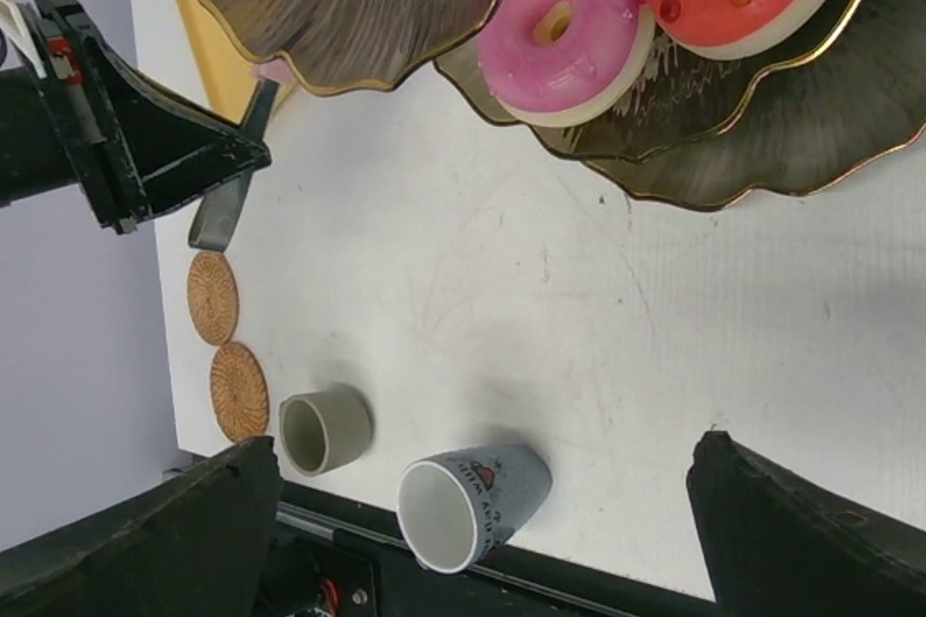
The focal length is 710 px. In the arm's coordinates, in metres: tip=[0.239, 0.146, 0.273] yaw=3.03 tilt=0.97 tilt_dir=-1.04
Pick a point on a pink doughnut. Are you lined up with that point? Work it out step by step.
Pink doughnut: pixel (568, 32)
Spot straight below the gripper: (840, 335)
Error right in the image ≈ -0.055 m
Error up in the image ≈ 0.117 m
Image right, in the arm's axes = (cos(yaw), sin(yaw)) = (cos(3.03), sin(3.03)) = (-0.994, 0.111)
Image up, in the arm's axes = (-sin(yaw), cos(yaw)) = (-0.111, -0.994)
Move = error right · image right + error up · image up = -0.055 · (-0.994, 0.111) + 0.117 · (-0.111, -0.994) = (0.042, -0.122) m
New position = tip + move = (0.239, 0.146) + (0.042, -0.122) = (0.281, 0.024) m
Length of the move = √(0.042² + (-0.122)²) = 0.129 m
Lined up (within 0.02 m)? 0.129 ≥ 0.02, so no
